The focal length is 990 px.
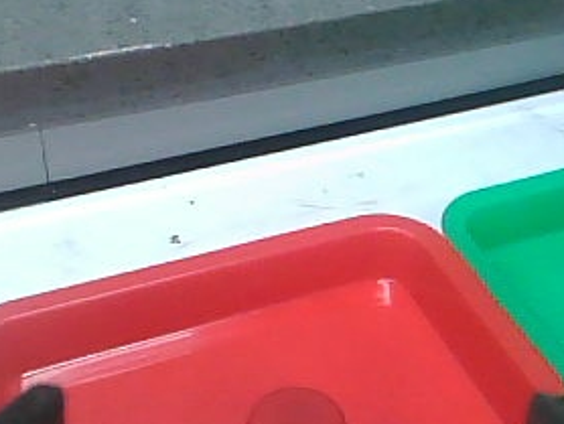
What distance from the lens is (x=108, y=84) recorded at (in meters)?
0.572

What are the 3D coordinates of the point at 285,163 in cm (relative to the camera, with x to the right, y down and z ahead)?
(0.2, -3.1, 64.0)

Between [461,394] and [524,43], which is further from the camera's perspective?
[524,43]

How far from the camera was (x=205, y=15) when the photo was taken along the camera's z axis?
0.595m

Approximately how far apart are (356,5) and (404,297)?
18.7 cm

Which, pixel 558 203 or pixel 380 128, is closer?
pixel 558 203

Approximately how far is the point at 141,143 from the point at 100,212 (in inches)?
1.94

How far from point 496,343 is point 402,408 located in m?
0.055

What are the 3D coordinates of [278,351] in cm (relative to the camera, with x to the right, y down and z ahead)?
(-0.2, 7.2, 51.0)

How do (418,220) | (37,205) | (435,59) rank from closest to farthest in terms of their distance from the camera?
(418,220) → (37,205) → (435,59)

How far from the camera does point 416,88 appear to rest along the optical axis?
2.182ft

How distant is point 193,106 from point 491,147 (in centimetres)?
19.9

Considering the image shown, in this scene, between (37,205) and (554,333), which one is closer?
(554,333)

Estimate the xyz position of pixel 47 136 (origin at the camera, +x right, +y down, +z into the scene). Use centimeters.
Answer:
(-13.6, -4.3, 58.5)

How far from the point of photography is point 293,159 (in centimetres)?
64.4

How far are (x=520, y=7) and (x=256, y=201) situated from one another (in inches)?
8.46

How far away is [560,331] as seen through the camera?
0.521 metres

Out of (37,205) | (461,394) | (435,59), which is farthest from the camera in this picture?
(435,59)

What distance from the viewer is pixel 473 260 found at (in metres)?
0.530

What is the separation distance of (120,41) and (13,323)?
17.8 cm

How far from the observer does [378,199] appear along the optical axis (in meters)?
0.610

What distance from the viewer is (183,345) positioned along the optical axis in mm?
512

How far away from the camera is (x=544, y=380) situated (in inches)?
18.11
